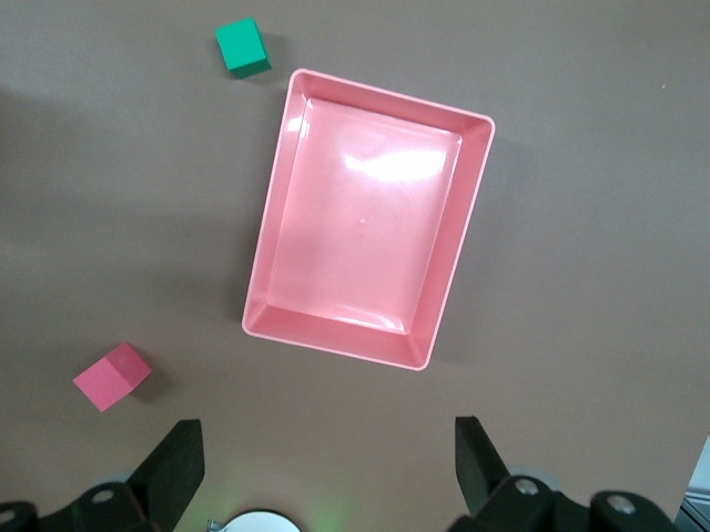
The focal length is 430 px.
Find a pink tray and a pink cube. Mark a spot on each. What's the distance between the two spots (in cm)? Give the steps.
Pink tray: at (378, 169), depth ≈ 59.4 cm
Pink cube: at (122, 370), depth ≈ 59.9 cm
Offset in the image plane ≈ 45.7 cm
Depth offset = 59.9 - 59.4 = 0.5 cm
Distance = √(offset in the image plane² + depth offset²) = √(45.7² + 0.5²) = 45.7 cm
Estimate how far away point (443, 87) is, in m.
0.574
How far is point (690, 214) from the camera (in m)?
0.614
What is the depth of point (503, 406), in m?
0.670
